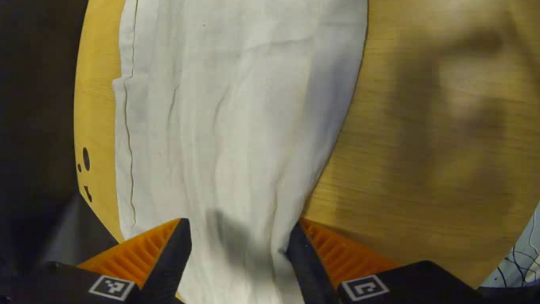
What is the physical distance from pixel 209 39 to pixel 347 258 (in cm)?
18.3

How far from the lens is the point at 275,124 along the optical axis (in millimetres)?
148

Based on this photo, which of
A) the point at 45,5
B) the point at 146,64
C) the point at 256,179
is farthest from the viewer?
the point at 45,5

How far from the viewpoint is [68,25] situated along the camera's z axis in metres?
0.421

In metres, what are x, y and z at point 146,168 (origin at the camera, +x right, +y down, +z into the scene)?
(-0.135, 0.025, 0.260)

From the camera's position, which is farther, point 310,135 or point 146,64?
point 146,64

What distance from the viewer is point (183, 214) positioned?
0.221m

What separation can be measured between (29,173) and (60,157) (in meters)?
0.112

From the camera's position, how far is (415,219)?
116 mm

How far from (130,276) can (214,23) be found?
189 millimetres

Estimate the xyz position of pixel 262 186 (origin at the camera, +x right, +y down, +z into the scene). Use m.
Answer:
(-0.004, 0.025, 0.159)

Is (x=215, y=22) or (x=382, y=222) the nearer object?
(x=382, y=222)

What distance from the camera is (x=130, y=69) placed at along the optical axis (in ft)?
0.854

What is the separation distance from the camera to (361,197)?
132 millimetres

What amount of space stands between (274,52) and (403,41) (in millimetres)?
75

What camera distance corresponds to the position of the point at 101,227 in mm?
575

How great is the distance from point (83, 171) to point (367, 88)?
0.641 metres

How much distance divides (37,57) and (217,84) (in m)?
0.580

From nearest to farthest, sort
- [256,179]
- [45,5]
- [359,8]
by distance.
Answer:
[359,8] → [256,179] → [45,5]

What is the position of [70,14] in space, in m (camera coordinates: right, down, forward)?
(-0.512, -0.378, 0.411)

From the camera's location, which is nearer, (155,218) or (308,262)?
(308,262)

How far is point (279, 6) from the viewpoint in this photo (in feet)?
0.436

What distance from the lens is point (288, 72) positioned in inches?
5.39
